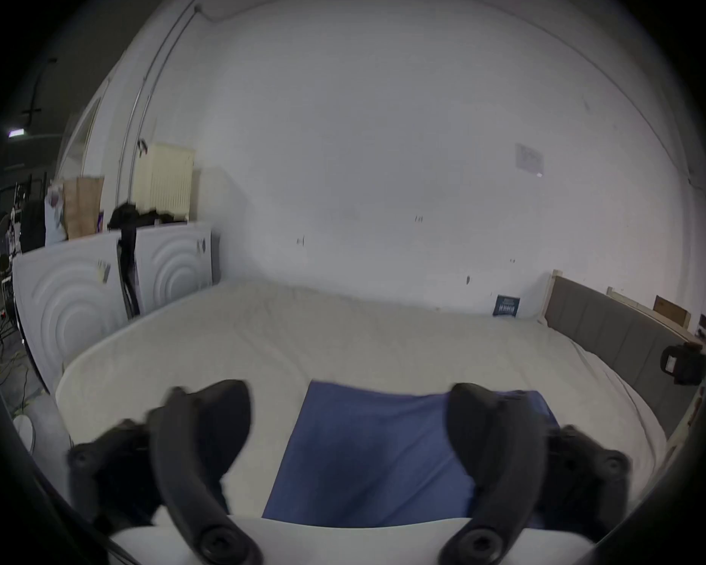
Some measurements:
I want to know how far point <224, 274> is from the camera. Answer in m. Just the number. 1.363
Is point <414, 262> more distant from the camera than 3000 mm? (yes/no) no
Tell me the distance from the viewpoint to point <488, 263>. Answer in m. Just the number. 1.074
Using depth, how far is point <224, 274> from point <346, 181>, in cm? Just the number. 104.2
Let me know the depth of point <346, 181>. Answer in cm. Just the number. 109.3
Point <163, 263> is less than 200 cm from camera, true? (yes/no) yes
